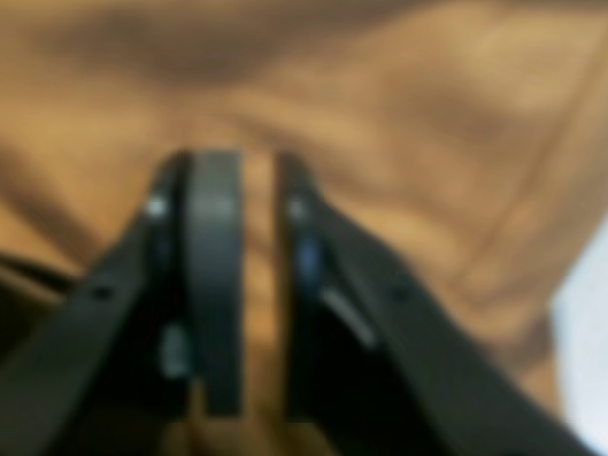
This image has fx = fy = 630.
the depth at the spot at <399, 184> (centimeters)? 15.8 centimeters
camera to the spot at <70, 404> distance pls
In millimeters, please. 62 millimeters
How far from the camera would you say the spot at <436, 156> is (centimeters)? 16.0 centimeters
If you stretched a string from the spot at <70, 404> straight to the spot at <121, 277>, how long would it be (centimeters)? 2.6 centimeters
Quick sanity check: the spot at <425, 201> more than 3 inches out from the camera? Yes
